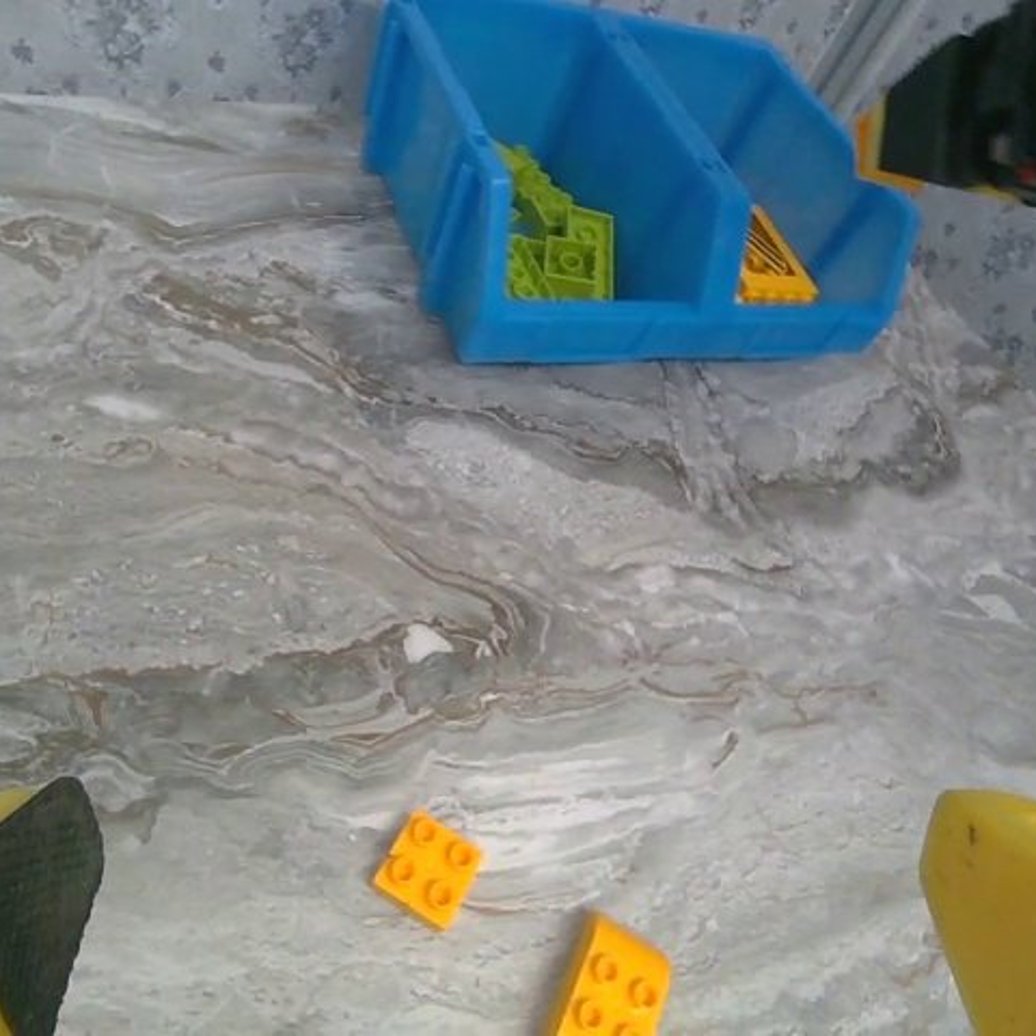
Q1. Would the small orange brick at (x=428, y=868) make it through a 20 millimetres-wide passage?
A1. no

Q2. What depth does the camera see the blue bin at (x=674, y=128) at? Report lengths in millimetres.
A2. About 496 millimetres from the camera.

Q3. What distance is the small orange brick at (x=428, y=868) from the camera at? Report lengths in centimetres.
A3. It's about 31 centimetres away.

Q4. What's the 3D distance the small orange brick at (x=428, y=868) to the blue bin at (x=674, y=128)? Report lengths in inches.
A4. The distance is about 17 inches.

